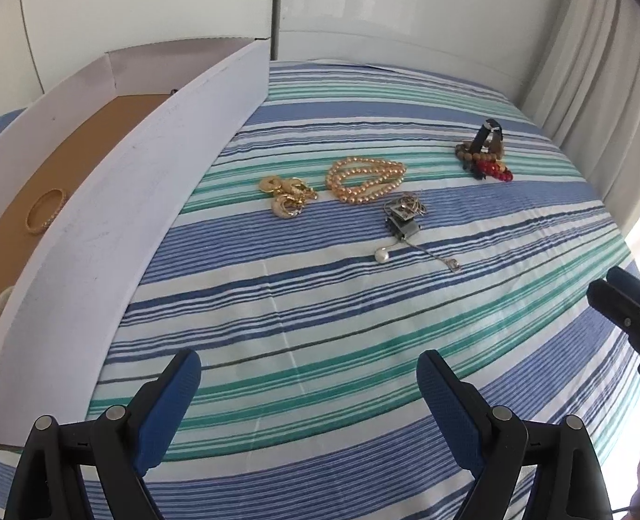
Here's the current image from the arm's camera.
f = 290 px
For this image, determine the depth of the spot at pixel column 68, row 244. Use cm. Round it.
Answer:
Around 11 cm.
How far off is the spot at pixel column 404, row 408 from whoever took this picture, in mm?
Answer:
Somewhere near 176 mm.
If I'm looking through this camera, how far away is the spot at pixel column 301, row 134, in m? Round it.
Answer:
0.33 m, roughly.
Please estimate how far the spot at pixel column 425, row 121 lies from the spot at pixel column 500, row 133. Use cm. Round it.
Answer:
My estimate is 13 cm.
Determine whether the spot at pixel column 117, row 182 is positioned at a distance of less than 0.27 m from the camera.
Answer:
yes
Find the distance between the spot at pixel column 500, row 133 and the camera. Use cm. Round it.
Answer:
It's roughly 31 cm from the lens.
